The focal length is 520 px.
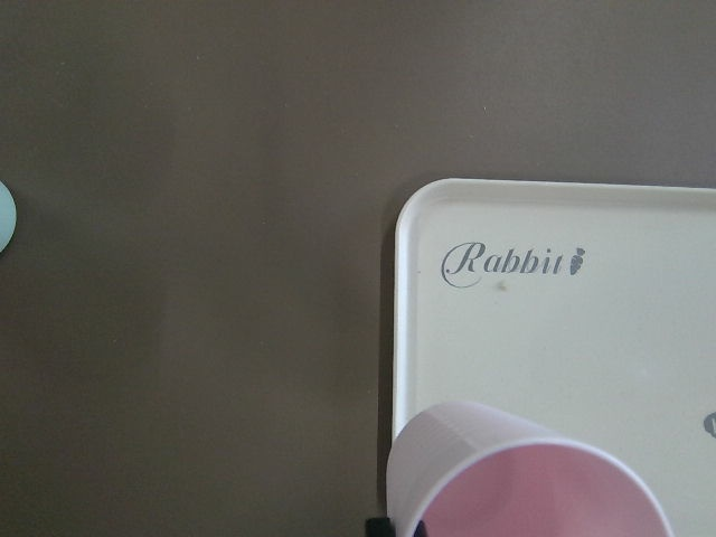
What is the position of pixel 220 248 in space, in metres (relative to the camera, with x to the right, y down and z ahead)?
(-0.081, -0.013, 0.306)

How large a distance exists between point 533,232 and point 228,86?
0.204 m

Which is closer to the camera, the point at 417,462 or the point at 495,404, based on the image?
the point at 417,462

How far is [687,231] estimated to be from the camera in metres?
0.322

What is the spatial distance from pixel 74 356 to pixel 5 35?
0.197 metres

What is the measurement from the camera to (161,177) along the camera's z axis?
1.009 feet

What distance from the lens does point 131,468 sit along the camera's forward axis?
292 mm

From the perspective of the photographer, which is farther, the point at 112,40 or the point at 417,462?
the point at 112,40

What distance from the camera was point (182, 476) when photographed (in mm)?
293

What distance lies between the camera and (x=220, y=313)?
0.993 feet

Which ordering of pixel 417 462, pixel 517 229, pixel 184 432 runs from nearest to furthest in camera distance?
pixel 417 462
pixel 184 432
pixel 517 229

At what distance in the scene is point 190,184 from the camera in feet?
1.011

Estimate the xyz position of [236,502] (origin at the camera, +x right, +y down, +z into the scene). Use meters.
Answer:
(-0.069, 0.131, 0.294)

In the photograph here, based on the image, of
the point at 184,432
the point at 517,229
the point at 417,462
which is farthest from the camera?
the point at 517,229

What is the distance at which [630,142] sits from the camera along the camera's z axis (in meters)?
0.327

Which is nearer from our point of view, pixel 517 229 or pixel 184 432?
pixel 184 432

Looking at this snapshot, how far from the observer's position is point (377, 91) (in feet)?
1.049

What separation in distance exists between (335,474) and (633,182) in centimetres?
25.4

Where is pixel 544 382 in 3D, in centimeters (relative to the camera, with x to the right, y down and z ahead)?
(11.0, 6.6, 30.9)

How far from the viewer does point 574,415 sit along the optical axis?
0.308m

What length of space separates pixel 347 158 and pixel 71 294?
0.179 meters

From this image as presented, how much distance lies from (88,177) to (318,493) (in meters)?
0.227

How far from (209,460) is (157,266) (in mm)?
115
